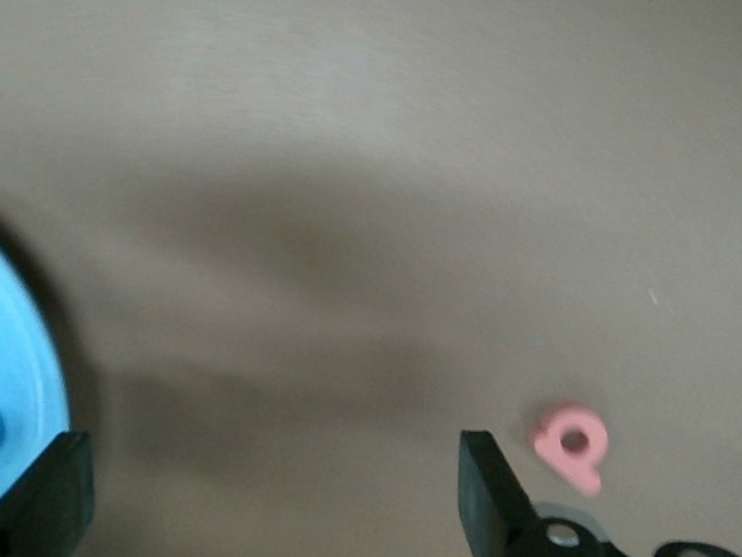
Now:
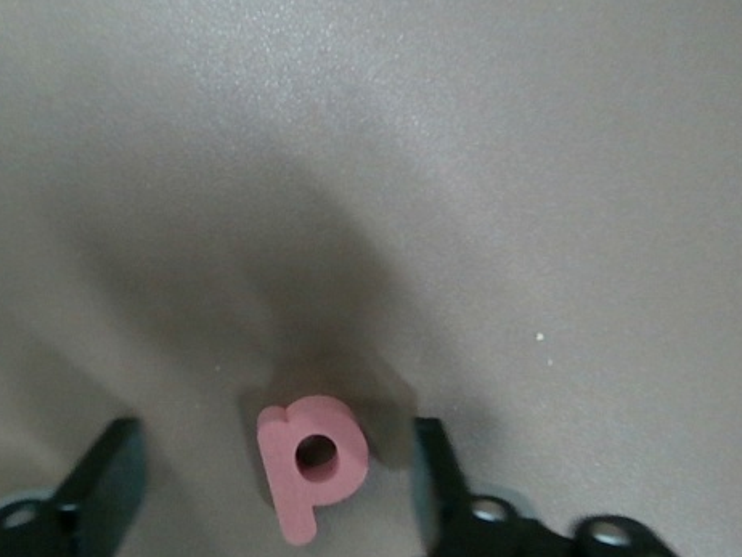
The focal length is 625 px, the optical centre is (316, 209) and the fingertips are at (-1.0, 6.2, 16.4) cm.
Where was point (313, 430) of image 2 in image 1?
[569, 429]
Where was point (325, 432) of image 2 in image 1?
[577, 428]
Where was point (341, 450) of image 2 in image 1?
[590, 437]
